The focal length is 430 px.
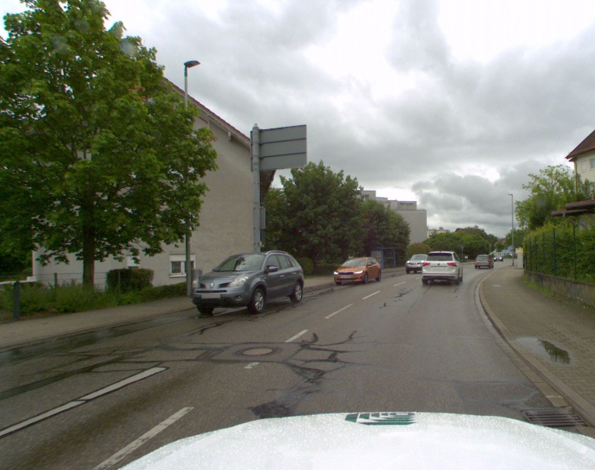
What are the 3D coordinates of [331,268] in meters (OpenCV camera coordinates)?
(3.18, 2.90, 36.59)

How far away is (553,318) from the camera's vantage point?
8628 millimetres

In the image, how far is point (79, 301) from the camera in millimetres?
13076

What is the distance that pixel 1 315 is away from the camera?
13.3 metres

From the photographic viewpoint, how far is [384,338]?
7553 millimetres

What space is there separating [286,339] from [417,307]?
5527 mm

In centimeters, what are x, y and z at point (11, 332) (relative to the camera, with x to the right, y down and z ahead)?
(-582, 204, 1009)

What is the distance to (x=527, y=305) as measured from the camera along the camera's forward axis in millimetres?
10896

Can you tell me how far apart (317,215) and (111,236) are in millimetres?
19432

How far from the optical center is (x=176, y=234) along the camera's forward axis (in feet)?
49.3

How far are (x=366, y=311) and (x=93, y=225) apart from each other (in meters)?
8.55

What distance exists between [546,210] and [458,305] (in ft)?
129

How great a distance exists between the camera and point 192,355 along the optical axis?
686 centimetres

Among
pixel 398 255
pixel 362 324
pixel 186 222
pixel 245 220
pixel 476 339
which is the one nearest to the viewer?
pixel 476 339

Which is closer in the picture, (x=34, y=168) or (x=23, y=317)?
(x=23, y=317)

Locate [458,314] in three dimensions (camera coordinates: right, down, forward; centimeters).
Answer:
(417, 202, 1031)

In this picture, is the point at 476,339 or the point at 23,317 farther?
the point at 23,317

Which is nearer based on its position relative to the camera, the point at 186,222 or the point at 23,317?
the point at 23,317

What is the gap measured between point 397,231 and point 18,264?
44.4 metres

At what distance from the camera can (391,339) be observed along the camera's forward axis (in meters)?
7.29

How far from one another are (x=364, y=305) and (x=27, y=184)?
11.5 meters

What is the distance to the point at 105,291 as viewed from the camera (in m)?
15.3

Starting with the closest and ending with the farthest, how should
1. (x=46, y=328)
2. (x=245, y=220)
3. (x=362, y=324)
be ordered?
(x=362, y=324), (x=46, y=328), (x=245, y=220)
